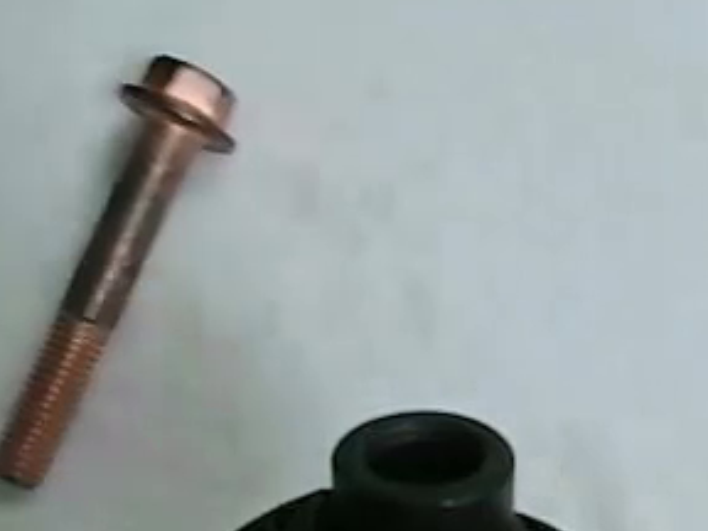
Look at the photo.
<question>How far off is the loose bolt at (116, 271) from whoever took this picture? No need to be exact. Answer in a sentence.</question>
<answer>From the lens, the loose bolt at (116, 271) is about 7 in away.</answer>
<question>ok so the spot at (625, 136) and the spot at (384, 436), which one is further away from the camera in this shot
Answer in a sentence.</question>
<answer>Of the spot at (625, 136) and the spot at (384, 436), the one with the larger depth is the spot at (625, 136).</answer>
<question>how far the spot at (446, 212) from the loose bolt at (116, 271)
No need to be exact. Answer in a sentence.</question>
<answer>The spot at (446, 212) and the loose bolt at (116, 271) sit about 2 in from each other.</answer>
